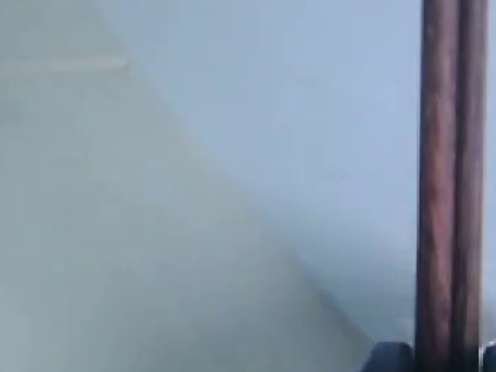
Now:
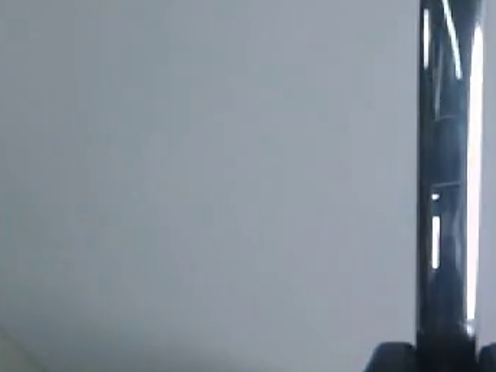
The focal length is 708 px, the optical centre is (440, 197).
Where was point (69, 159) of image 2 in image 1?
[331, 95]
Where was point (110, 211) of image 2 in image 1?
[360, 140]
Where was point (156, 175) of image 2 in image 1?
[401, 118]
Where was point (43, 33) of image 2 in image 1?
out of view
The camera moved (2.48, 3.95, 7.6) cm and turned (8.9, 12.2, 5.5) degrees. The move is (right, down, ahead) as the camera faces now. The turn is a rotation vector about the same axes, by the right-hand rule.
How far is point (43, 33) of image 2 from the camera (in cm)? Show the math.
In image 1: out of view, so can't triangulate
Estimated depth ≈ 40.5 cm
